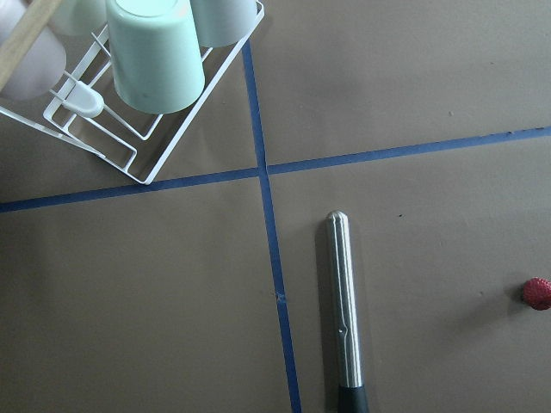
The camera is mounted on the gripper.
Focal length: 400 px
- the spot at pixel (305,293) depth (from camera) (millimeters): 413
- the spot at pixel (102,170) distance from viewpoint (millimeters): 420
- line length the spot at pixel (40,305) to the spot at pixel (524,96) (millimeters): 552
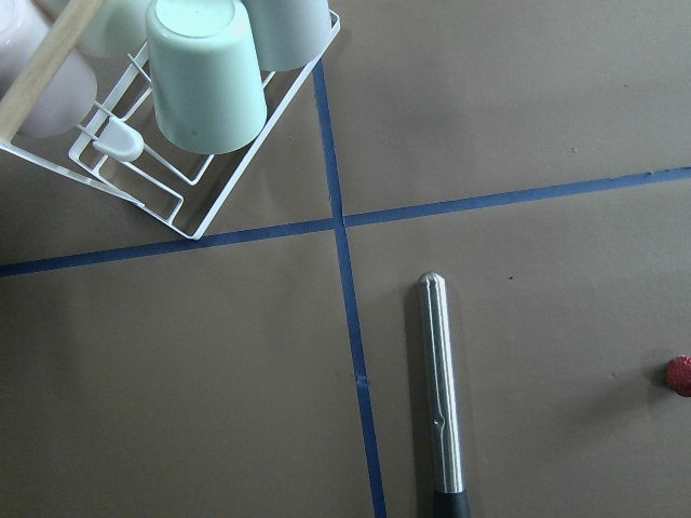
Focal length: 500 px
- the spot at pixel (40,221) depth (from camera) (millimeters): 429
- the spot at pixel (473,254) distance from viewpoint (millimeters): 420
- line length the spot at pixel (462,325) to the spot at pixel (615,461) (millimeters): 166
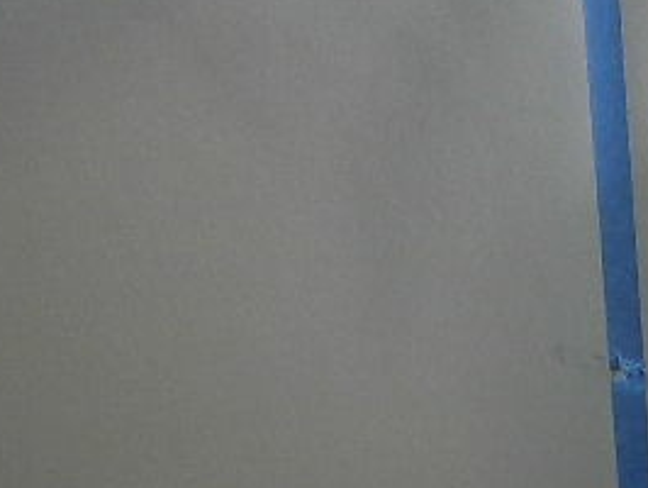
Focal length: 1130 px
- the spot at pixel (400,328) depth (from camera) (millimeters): 319
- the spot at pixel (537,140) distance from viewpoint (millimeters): 318
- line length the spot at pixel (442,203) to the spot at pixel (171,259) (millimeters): 77
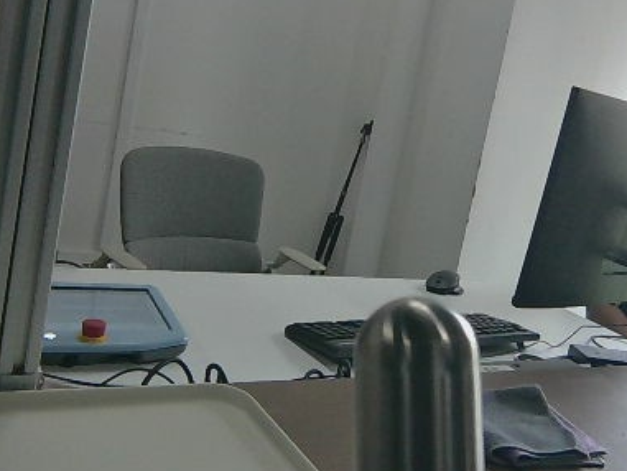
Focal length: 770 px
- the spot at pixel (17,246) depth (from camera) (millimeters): 594
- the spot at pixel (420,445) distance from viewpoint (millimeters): 117
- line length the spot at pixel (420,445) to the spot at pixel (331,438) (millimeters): 559
